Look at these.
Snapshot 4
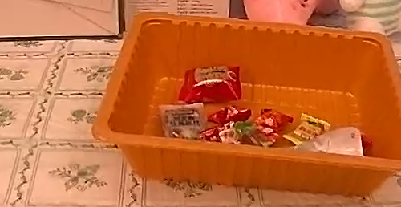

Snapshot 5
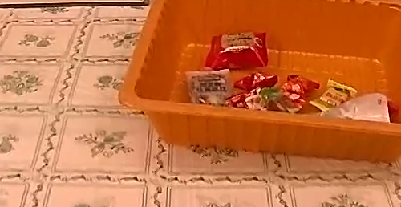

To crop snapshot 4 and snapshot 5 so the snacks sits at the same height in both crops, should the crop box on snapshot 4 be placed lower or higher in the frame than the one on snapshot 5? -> Lower
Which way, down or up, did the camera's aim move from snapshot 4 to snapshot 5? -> Down
